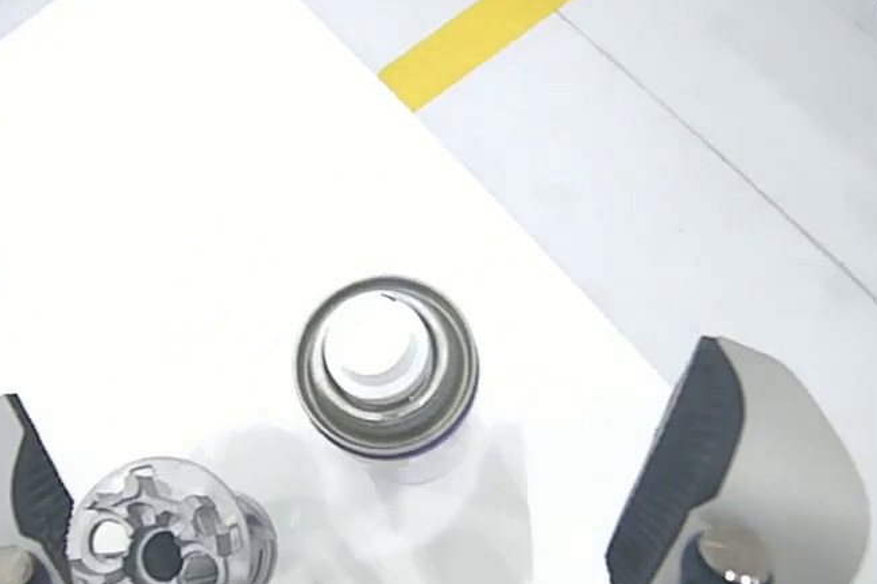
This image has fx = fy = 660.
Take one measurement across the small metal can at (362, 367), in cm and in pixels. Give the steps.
Actual size ≈ 4.3 cm
Endpoints: (294, 367), (478, 367)
Size in the image = 478 - 294 = 184 px
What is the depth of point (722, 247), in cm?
89.6
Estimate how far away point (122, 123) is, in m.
0.289
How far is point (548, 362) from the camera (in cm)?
24.0
